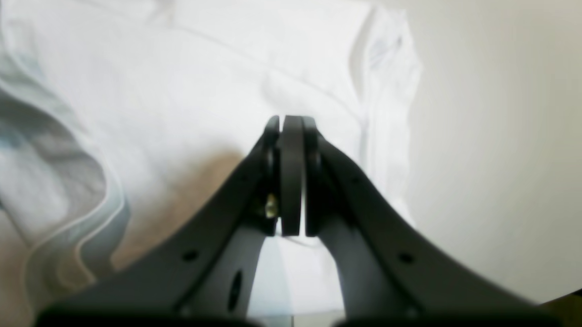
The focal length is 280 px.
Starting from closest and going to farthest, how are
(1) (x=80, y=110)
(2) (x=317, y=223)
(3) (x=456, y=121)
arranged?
(2) (x=317, y=223), (1) (x=80, y=110), (3) (x=456, y=121)

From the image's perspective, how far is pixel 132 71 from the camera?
16.7 centimetres

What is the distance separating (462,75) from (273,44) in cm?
17.6

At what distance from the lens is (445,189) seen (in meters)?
0.23

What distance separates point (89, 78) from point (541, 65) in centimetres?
39.9

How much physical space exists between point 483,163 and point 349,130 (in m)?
0.14

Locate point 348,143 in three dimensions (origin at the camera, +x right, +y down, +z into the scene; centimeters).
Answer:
(4.2, -1.5, 20.3)

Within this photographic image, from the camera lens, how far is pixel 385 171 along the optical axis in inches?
8.32

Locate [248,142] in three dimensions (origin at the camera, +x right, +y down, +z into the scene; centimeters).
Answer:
(-2.8, -1.4, 18.3)

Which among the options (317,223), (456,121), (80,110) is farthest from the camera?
(456,121)

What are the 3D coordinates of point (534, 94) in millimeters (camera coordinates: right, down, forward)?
(246, -70, 271)

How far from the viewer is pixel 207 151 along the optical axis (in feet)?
0.57

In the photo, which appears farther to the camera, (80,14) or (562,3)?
(562,3)

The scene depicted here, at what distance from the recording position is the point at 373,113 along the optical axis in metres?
0.21

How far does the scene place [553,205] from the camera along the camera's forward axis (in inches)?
10.42

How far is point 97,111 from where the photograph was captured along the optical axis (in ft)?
0.52

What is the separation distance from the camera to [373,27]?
22.2cm

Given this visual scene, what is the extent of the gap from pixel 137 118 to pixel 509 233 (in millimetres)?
312

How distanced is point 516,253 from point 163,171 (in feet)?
0.98

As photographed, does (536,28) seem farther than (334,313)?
Yes

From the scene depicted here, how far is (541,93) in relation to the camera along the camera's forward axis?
27.5 centimetres

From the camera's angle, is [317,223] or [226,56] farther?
[226,56]

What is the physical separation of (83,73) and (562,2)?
0.47m
